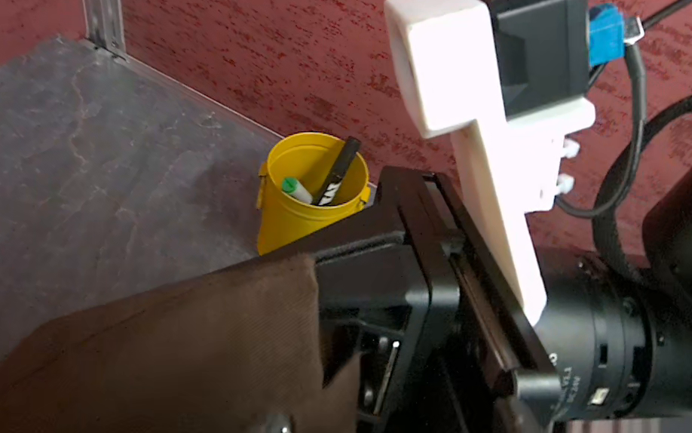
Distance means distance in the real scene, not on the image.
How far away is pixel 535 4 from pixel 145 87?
25.36 inches

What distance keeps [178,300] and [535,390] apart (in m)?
0.095

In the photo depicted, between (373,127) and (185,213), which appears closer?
(185,213)

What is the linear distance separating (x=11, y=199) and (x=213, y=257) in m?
0.204

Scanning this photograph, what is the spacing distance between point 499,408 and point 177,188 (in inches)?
21.19

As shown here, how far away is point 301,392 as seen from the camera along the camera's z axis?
0.136 m

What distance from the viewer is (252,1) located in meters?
0.607

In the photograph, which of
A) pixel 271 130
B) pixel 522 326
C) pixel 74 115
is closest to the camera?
pixel 522 326

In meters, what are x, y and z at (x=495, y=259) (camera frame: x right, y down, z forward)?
(0.045, 0.011, 0.153)

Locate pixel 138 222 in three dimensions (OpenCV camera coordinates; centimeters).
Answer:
(-21.0, 0.2, 55.0)

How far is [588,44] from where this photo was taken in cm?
11.5

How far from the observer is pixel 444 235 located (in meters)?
0.166

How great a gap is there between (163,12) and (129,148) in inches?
7.96

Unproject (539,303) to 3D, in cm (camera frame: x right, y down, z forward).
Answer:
(5.5, 2.2, 14.5)

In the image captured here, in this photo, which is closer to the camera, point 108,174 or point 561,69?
point 561,69

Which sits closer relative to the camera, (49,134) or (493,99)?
(493,99)

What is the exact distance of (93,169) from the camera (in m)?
0.577

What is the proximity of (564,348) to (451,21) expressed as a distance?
0.108 metres

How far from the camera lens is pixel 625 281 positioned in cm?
17.5

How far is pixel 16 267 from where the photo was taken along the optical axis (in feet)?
1.640

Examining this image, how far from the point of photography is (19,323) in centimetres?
47.3

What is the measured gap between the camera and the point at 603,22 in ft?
0.403

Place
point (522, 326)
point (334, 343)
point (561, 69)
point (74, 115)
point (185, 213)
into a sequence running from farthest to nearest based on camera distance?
point (74, 115) > point (185, 213) > point (334, 343) > point (522, 326) > point (561, 69)
